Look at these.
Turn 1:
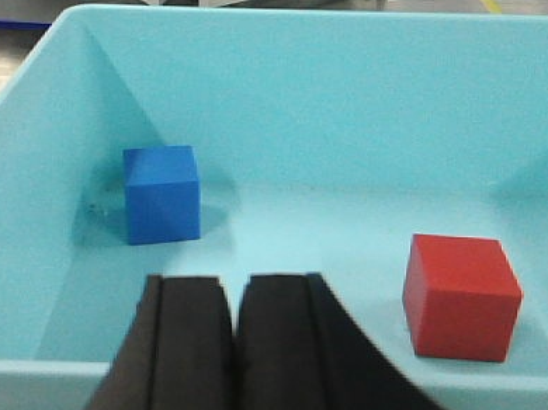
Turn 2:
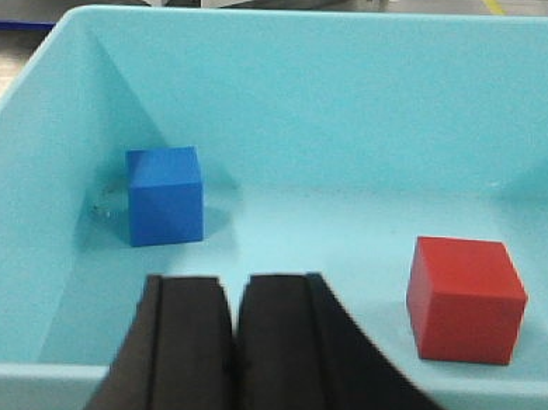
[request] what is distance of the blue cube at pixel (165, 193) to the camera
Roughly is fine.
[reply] About 32 centimeters.
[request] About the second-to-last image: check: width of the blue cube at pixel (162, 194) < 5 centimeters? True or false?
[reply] True.
